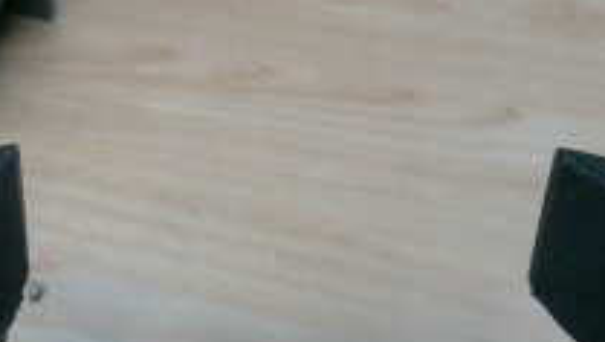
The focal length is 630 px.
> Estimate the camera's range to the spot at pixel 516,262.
18 centimeters
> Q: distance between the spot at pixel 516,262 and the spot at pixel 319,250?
5 centimeters
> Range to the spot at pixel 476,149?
20 centimeters
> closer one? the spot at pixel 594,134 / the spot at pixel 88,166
The spot at pixel 88,166
